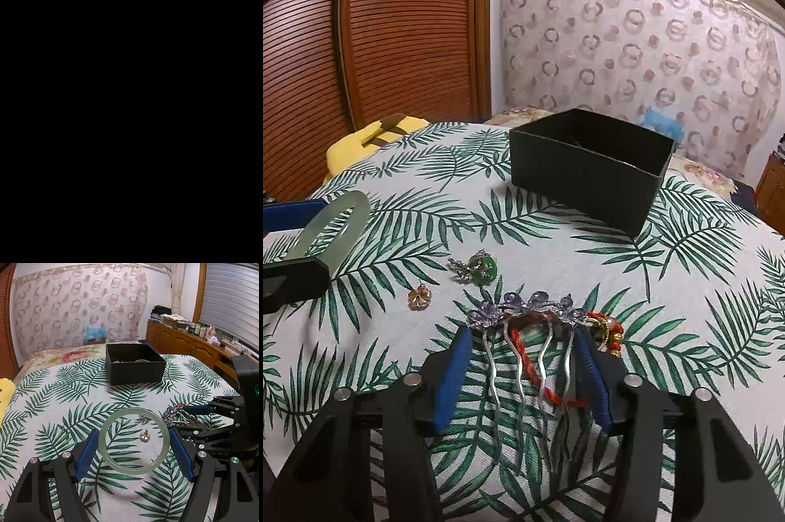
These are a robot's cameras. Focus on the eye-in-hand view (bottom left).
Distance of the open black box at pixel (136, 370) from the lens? 26.1 cm.
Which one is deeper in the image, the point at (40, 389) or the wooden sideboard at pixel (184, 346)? The wooden sideboard at pixel (184, 346).
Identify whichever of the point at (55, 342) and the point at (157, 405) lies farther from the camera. The point at (55, 342).
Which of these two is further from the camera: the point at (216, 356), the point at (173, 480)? The point at (216, 356).
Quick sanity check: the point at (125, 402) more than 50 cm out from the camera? No.
